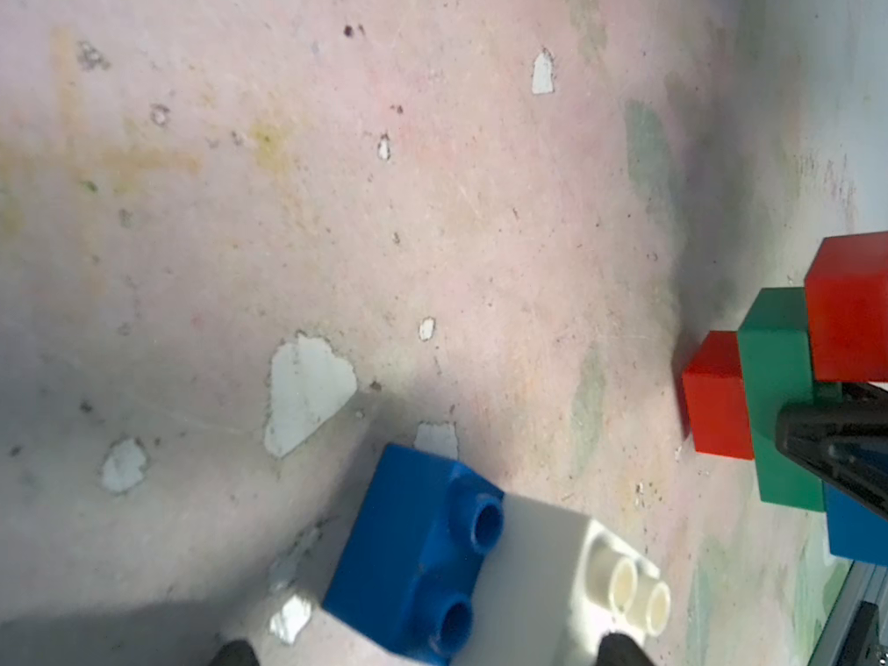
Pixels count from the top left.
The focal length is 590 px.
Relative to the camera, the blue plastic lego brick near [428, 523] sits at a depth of 3.9 in.
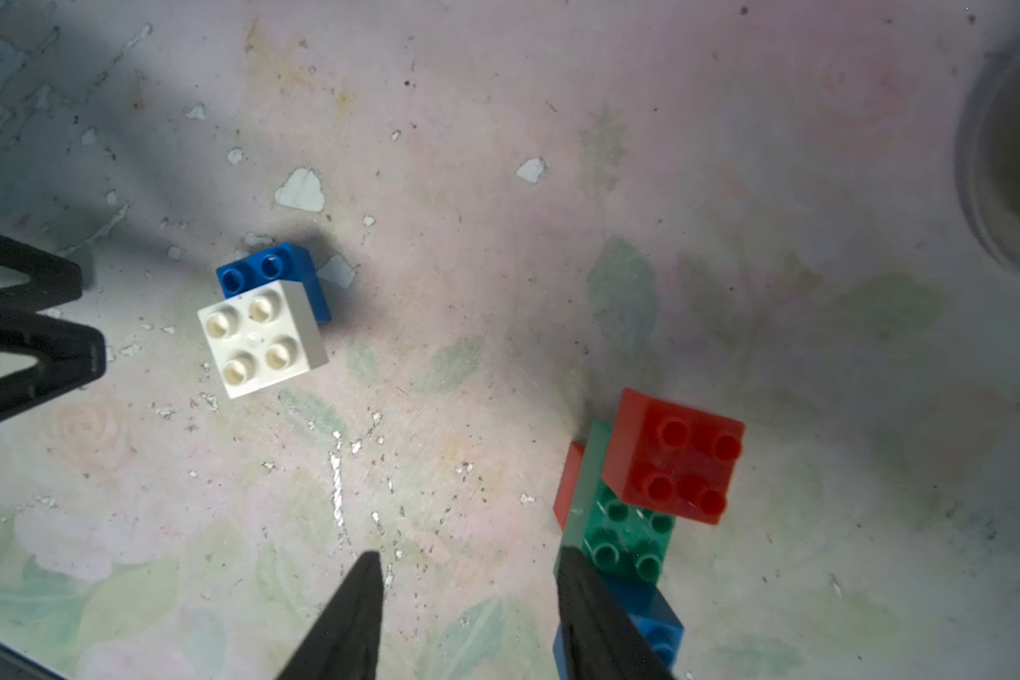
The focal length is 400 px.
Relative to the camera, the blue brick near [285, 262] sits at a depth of 6.3 in.
